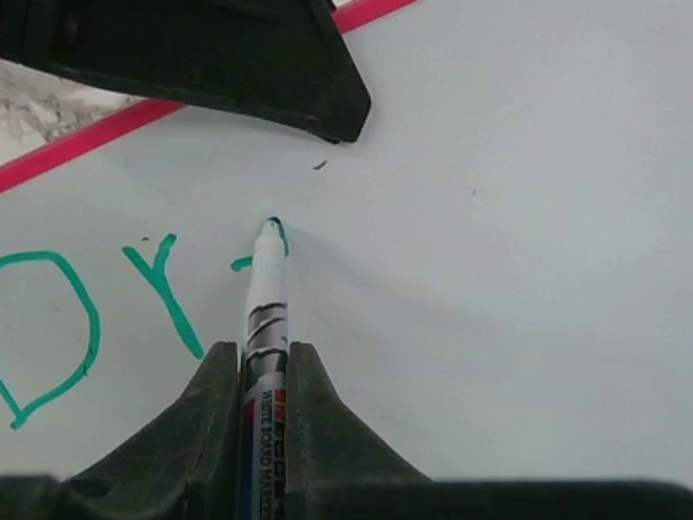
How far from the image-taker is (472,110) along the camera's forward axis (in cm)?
18.2

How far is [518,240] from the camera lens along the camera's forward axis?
0.199 m

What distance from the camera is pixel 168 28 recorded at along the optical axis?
5.75 inches

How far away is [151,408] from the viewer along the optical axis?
0.201 meters

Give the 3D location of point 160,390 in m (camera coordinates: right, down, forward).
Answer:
(-0.056, 0.039, 0.199)

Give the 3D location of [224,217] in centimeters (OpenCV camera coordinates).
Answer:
(-3.3, -1.1, 18.3)

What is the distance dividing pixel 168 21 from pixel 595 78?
0.363 feet

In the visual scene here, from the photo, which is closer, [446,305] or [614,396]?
[446,305]

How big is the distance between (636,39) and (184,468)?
0.527 feet

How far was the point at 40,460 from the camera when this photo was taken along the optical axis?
202 millimetres

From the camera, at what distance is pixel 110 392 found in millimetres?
197

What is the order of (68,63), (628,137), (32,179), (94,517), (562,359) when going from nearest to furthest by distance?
(94,517)
(68,63)
(32,179)
(628,137)
(562,359)

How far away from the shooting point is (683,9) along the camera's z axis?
0.590 ft

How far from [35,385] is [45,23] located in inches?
4.30

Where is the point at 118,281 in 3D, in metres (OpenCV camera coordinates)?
(-0.063, 0.006, 0.185)

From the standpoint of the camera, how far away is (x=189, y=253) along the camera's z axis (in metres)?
0.185

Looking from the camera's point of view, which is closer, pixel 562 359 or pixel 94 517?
pixel 94 517

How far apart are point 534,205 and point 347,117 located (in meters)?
0.061

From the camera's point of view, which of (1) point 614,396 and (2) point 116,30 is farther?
(1) point 614,396

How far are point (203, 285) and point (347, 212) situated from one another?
45mm

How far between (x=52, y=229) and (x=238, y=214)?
0.050 m

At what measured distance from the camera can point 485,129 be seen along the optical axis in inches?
7.27

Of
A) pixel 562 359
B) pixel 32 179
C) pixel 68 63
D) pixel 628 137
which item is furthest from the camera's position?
pixel 562 359
